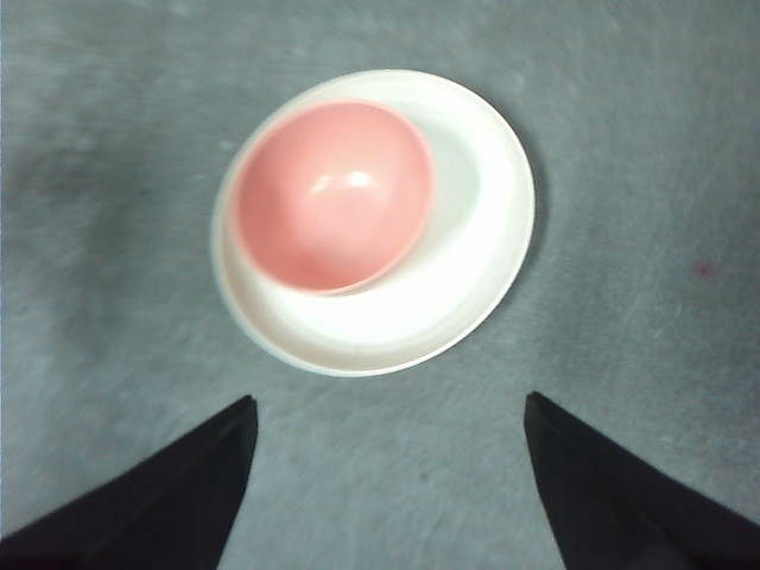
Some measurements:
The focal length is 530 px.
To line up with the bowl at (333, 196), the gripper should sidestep left.
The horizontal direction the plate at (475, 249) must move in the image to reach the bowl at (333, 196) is left.
